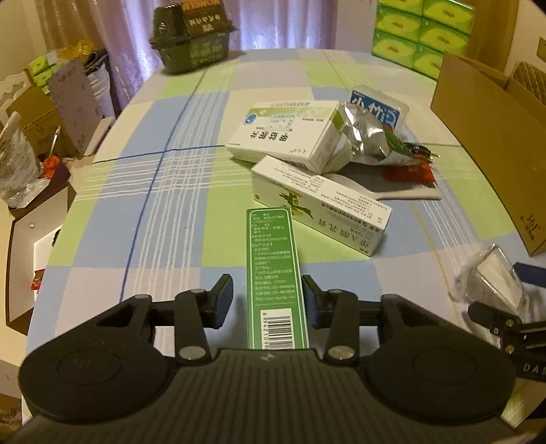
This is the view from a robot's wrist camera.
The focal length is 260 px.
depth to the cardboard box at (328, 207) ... 20.0 cm
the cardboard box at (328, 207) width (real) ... 4.6 cm
